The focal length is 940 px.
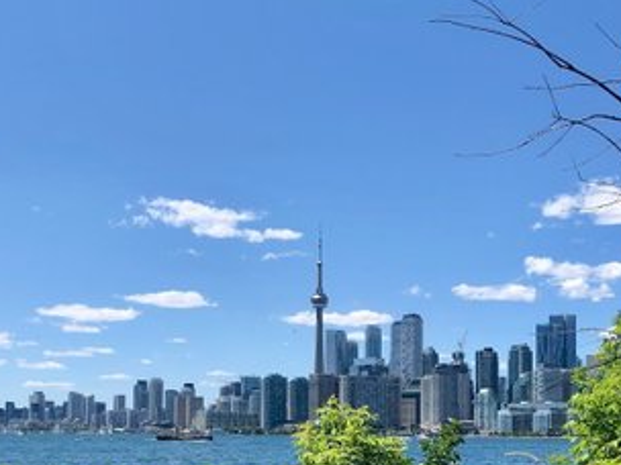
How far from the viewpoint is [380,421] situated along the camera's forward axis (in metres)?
10.9

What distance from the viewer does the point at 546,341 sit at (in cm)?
329

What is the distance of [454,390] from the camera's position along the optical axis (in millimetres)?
11575

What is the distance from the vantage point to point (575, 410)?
30.6 feet

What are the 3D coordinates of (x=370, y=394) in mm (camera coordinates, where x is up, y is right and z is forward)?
(-3813, 1410, 21922)

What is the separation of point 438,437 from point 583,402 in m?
2.29

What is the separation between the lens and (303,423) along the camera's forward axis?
1125 centimetres

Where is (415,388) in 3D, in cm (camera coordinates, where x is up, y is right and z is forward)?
(-281, 188, 1679)

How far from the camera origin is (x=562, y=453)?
9.83 m

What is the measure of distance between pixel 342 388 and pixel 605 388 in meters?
12.0

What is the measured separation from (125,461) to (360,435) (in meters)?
47.0

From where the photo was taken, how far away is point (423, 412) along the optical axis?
42.4ft

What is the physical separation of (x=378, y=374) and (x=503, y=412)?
23.2 metres

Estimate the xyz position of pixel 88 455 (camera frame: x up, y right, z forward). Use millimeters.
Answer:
(-15806, -15660, 65160)

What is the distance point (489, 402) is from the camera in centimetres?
828
